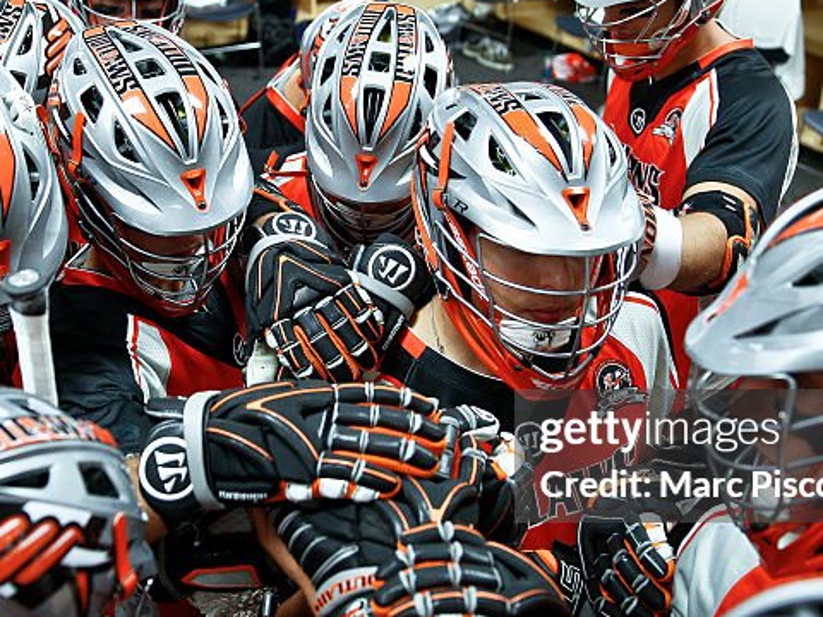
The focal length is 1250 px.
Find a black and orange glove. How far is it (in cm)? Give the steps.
Pixel: (292, 448)
Edges: (141, 465), (458, 429)
Size in the image = sqrt((458 - 141)^2 + (465 - 429)^2) = 319 px
Actual size ≈ 23.1 cm
Depth = focal length * actual size / size in the image = 1250 * 23.1 / 319 = 90.5 cm
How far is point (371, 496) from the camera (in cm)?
88.9
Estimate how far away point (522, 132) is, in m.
1.098
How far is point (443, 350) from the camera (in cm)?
114.3
